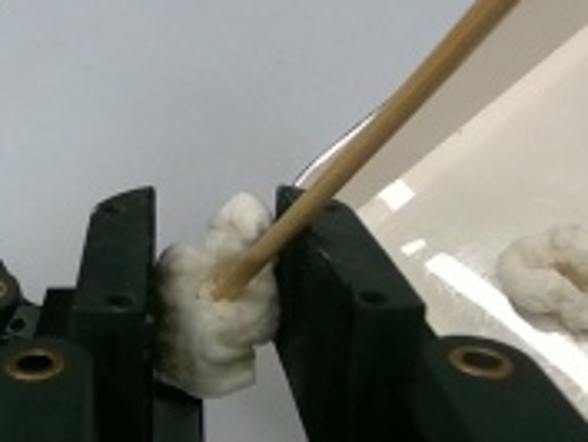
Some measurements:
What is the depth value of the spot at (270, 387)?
18.2 cm.
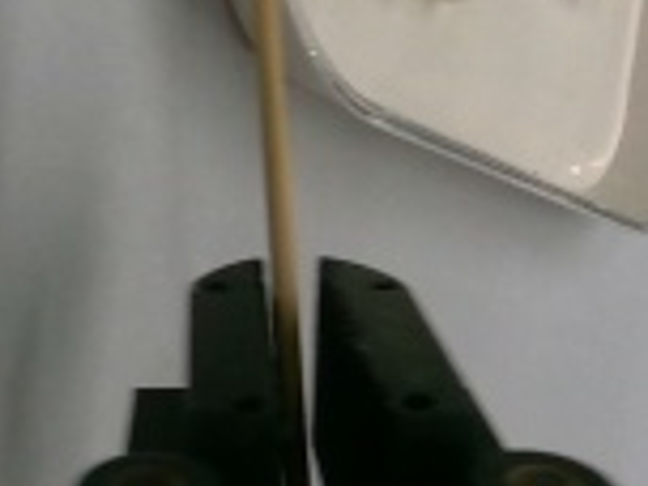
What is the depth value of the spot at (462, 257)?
19.3 cm.
